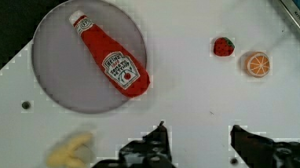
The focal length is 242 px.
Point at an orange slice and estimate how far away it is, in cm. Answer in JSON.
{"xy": [255, 65], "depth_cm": 53.2}
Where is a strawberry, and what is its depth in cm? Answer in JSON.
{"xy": [223, 46], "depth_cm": 53.9}
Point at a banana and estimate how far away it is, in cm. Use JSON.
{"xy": [67, 153], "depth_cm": 51.8}
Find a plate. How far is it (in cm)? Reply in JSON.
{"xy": [57, 85], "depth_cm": 51.0}
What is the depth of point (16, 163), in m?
0.524
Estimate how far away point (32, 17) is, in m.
1.231
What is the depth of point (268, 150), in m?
0.133
